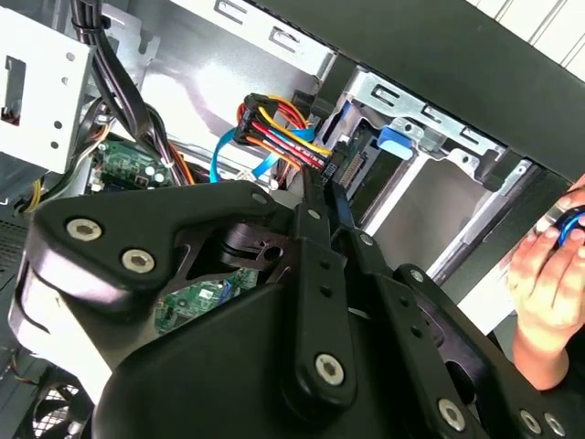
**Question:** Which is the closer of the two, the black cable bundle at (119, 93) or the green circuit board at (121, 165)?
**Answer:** The black cable bundle.

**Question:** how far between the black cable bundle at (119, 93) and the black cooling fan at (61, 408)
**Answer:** 30.9 centimeters.

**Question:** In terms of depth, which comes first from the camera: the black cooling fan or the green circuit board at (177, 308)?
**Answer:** The black cooling fan.

